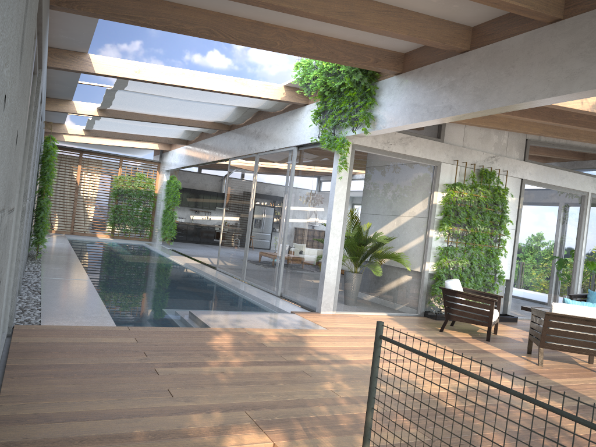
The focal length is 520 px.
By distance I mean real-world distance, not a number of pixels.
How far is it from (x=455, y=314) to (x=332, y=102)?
144 inches

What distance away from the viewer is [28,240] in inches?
329

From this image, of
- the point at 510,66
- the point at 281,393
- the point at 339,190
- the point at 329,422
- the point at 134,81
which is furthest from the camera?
the point at 134,81

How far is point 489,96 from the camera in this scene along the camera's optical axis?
5274 mm

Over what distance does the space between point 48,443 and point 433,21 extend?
5025 millimetres

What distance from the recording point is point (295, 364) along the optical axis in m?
4.86

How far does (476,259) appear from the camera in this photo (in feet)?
29.6

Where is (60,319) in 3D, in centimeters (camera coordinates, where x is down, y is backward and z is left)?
(104, -559, 257)

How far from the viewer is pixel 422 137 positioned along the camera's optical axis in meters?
8.58

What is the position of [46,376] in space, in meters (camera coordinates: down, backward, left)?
(1.11, -3.77, 1.84)

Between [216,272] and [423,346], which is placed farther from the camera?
[216,272]

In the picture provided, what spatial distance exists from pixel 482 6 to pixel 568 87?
125 cm

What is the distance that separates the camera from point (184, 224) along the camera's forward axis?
850 inches

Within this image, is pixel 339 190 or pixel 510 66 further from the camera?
pixel 339 190

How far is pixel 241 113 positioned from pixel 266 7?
6.73 m

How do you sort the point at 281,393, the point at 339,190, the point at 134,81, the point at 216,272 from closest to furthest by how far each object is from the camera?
the point at 281,393
the point at 339,190
the point at 134,81
the point at 216,272

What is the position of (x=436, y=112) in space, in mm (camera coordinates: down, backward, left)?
(-1290, -5975, -1607)

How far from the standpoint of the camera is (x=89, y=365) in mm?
4136

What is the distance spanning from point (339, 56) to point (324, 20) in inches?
53.6

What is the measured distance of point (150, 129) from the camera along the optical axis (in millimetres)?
14709

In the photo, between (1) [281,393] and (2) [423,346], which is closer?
(1) [281,393]

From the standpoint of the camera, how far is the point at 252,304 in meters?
8.55

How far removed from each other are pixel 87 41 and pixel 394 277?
18.9ft
